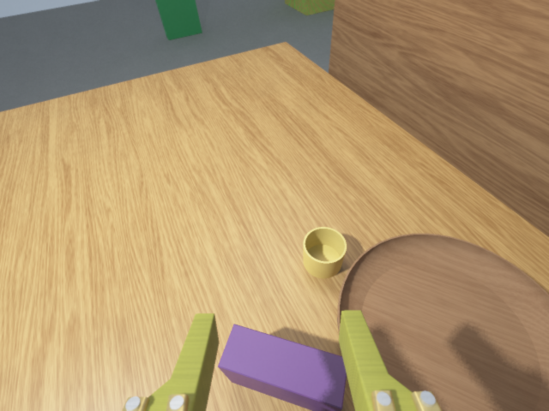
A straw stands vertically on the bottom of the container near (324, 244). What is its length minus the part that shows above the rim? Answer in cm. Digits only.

3

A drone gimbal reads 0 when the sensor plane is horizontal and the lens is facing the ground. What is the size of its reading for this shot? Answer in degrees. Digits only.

40

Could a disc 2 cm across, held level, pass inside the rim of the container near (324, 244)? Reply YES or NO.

YES

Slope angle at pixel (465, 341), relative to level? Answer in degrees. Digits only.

0

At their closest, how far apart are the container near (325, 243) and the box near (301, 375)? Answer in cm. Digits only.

9

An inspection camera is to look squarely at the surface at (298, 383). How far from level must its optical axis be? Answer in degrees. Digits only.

90

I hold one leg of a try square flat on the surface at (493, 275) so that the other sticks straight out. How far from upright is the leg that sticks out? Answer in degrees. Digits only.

30

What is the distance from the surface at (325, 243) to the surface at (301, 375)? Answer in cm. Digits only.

17

